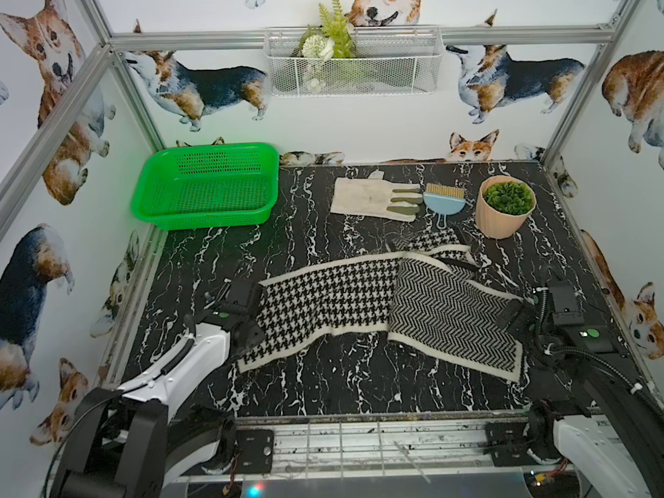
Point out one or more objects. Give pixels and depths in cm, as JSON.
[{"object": "artificial fern and white flowers", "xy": [330, 42], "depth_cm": 83.2}, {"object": "green plastic basket", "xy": [176, 187], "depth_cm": 118.5}]
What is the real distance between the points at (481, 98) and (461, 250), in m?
0.436
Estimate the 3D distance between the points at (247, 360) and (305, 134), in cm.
65.4
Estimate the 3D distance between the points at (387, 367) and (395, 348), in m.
0.045
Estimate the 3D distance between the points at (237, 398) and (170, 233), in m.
0.490
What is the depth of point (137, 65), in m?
1.005
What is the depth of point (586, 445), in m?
0.590
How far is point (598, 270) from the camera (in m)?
1.059
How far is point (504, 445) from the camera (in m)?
0.753
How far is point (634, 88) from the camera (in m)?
0.927
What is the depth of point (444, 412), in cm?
80.8
